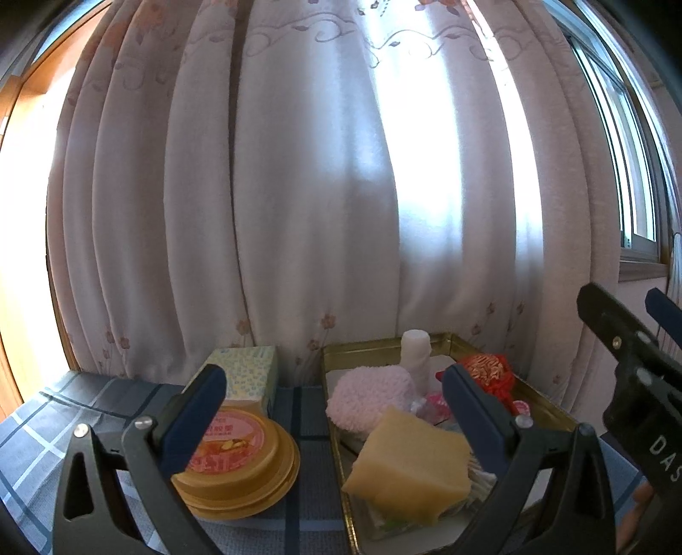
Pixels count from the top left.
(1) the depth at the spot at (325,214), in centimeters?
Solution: 29.0 cm
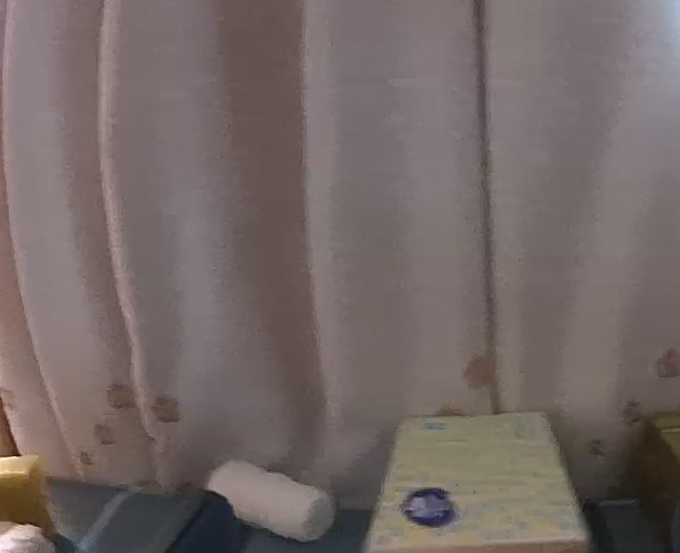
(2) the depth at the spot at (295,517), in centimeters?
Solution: 27.5 cm
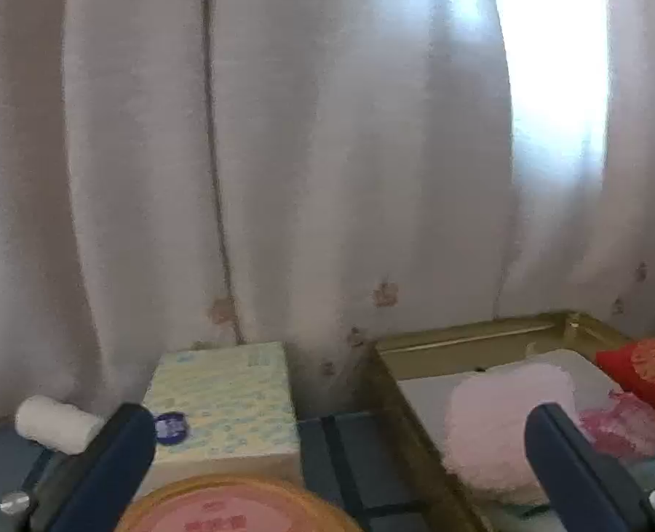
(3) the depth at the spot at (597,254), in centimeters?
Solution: 32.3 cm
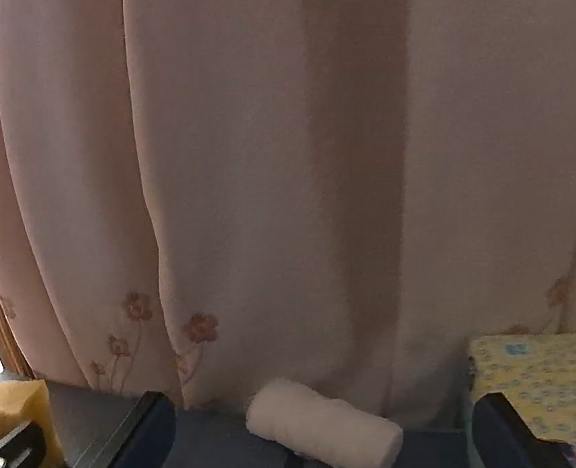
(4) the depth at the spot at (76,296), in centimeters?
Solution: 21.6 cm
